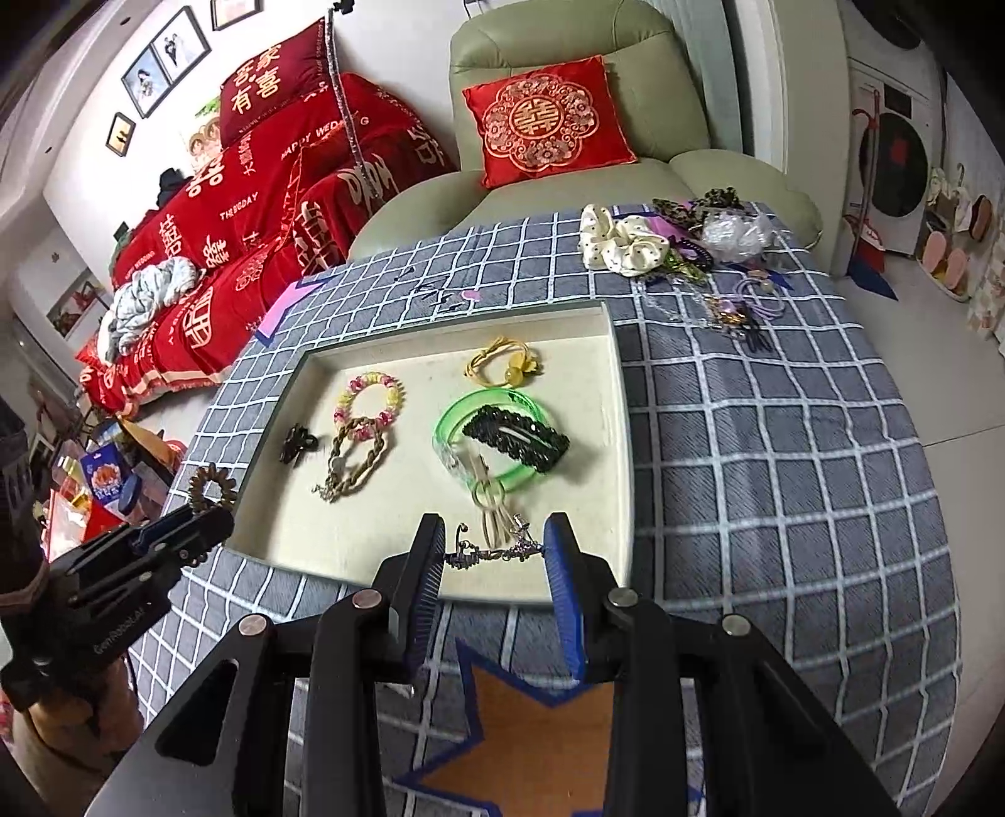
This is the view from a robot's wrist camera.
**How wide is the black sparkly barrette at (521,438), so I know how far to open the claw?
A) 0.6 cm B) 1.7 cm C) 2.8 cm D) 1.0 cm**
C) 2.8 cm

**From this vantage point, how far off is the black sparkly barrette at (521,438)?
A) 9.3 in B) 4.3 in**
A) 9.3 in

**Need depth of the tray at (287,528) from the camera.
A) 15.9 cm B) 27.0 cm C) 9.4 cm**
B) 27.0 cm

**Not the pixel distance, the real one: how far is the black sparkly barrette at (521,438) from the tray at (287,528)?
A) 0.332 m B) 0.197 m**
B) 0.197 m

